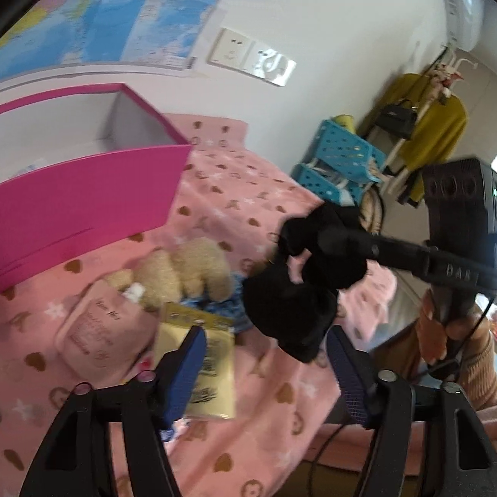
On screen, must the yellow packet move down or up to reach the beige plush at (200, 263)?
up

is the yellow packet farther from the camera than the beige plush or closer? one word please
closer

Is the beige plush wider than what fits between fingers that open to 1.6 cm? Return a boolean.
true

